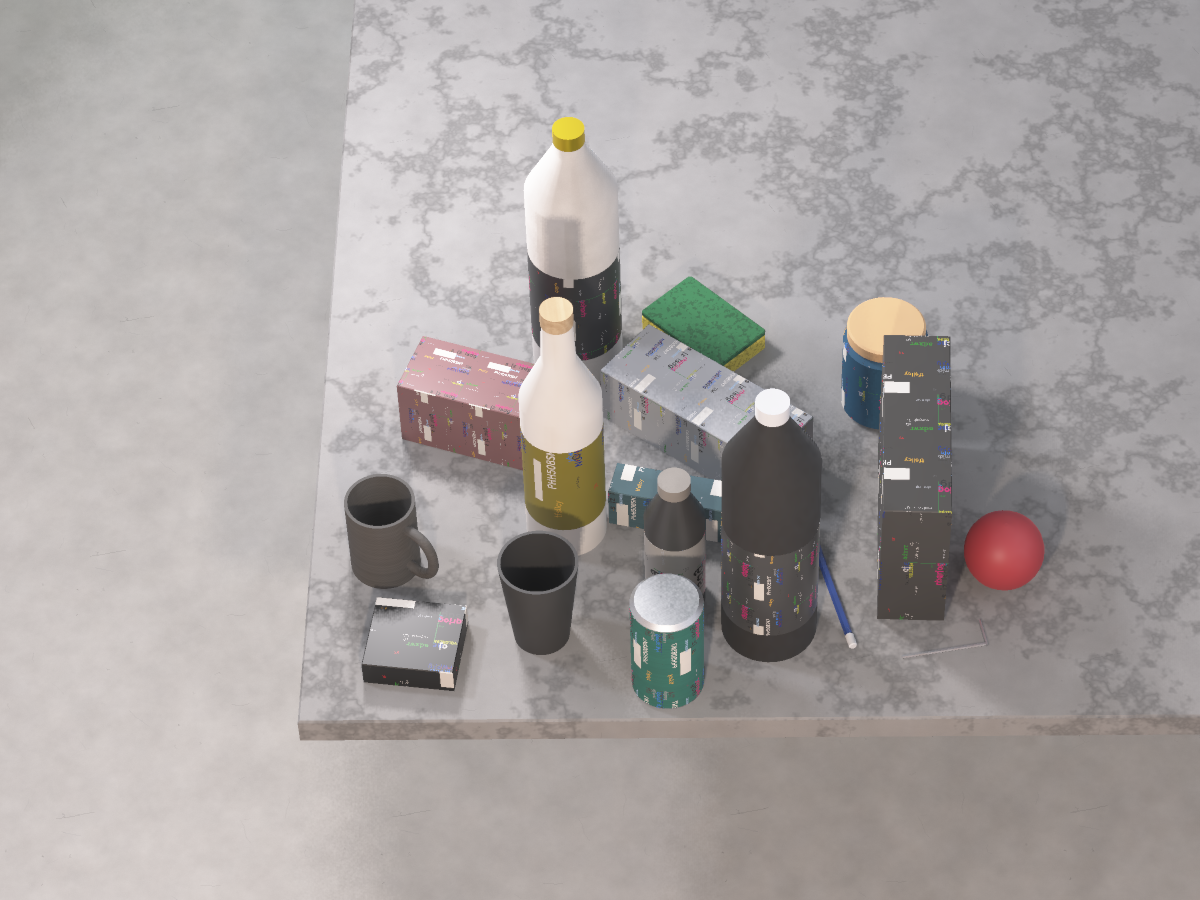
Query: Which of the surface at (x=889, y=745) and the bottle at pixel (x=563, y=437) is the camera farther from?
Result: the surface at (x=889, y=745)
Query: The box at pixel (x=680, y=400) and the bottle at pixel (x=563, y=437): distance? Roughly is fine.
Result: 0.2 m
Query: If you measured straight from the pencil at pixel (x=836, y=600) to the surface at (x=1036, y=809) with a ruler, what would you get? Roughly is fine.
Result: 0.7 m
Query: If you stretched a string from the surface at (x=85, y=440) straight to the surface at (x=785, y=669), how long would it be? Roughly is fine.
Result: 1.3 m
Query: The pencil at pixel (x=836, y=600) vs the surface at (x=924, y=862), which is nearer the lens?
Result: the pencil at pixel (x=836, y=600)
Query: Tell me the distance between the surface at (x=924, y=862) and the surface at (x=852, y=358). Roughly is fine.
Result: 0.7 m
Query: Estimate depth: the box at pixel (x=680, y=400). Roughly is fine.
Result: 3.5 m
